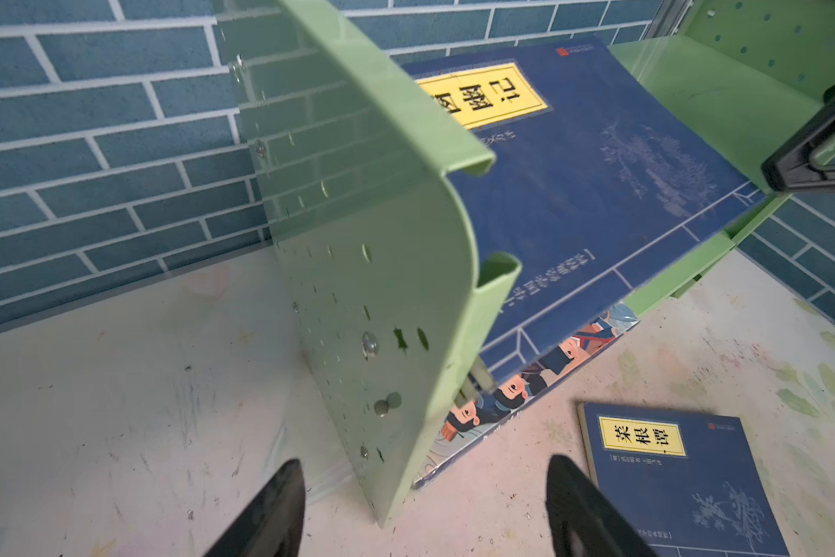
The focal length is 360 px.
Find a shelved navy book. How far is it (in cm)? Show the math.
Location: (605, 192)
Opposite edges: (465, 54), (631, 291)
Size in the image = √((631 − 465)² + (291 − 54)²) = 289 px
Real size ≈ 12.5 cm
Distance = focal length × real size / size in the image = 360 × 12.5 / 289 = 15.6 cm
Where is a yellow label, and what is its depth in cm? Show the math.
Location: (638, 436)
Opposite edges: (601, 432), (681, 440)
Size in the image = √((681 − 601)² + (440 − 432)²) = 80 px
Real size ≈ 9.4 cm
Distance = focal length × real size / size in the image = 360 × 9.4 / 80 = 42.3 cm
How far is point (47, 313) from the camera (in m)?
0.416
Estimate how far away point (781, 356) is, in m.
0.520
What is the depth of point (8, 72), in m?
0.285
